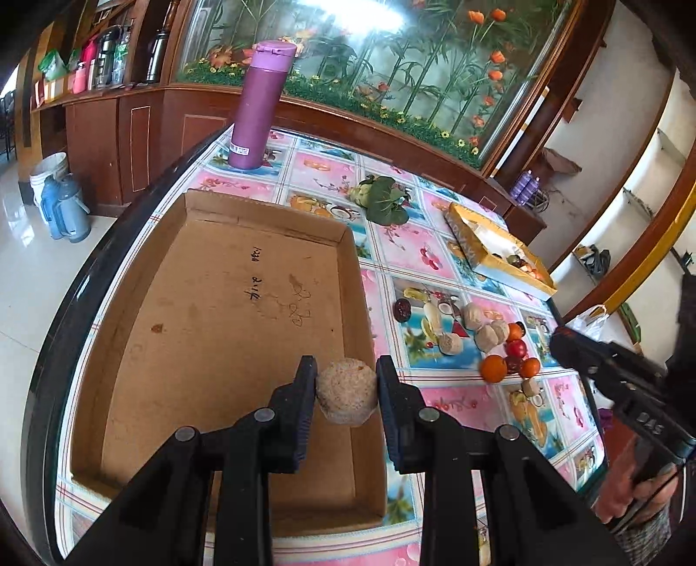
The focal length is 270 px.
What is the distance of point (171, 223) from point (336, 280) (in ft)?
0.637

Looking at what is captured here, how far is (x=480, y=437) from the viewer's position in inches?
2.59

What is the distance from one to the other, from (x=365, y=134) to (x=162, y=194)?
1.106 m

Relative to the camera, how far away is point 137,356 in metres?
0.161

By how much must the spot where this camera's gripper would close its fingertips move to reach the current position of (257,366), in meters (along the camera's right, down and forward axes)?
(-0.071, 0.024, 0.070)

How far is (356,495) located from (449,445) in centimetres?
14.5

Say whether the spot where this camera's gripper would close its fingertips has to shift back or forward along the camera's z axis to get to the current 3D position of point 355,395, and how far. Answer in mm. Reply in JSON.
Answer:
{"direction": "back", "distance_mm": 29}

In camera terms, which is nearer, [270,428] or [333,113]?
[270,428]

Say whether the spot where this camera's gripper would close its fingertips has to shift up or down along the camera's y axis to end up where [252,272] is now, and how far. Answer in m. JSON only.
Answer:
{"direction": "up", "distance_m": 0.056}

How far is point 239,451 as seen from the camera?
0.061 meters

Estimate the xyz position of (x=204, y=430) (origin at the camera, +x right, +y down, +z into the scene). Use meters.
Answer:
(-0.101, 0.097, 0.152)

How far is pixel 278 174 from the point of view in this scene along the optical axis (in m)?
0.412

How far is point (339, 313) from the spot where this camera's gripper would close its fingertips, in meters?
0.139

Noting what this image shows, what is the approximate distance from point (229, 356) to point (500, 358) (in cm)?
29.5

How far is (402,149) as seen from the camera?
119.6 cm

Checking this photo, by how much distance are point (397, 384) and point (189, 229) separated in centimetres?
28.1

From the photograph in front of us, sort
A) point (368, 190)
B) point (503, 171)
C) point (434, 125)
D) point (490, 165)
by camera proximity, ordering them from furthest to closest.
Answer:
point (503, 171) → point (490, 165) → point (434, 125) → point (368, 190)

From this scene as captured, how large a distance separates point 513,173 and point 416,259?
5.138ft

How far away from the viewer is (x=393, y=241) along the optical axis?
1.317 ft

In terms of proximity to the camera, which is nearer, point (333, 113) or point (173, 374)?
point (173, 374)

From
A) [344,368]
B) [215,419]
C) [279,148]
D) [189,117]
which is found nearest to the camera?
[344,368]

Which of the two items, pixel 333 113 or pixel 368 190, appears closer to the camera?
pixel 368 190

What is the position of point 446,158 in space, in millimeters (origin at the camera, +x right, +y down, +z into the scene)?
(536, -726, 1240)

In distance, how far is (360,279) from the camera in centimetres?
26.0

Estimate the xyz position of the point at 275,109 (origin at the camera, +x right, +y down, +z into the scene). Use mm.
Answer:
(-114, -294, 343)

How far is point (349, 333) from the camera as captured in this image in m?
0.246

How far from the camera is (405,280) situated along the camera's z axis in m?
0.348
